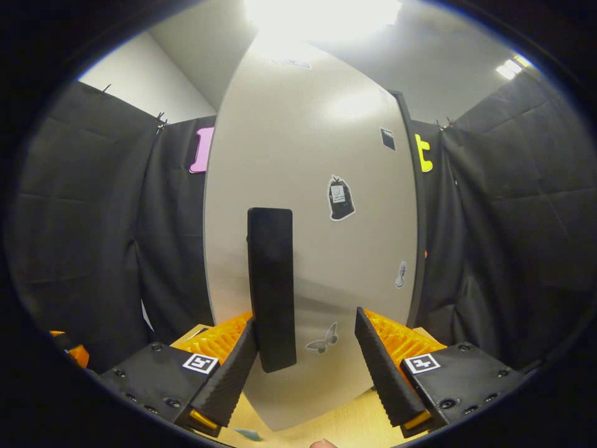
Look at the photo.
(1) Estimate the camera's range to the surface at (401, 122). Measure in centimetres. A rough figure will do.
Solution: roughly 33 cm
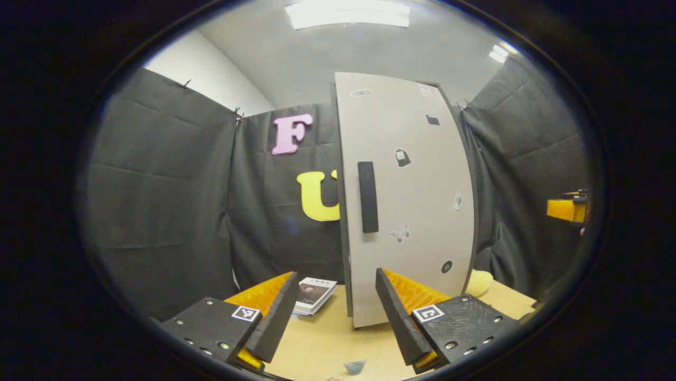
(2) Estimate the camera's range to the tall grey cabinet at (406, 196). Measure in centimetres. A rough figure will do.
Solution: roughly 39 cm
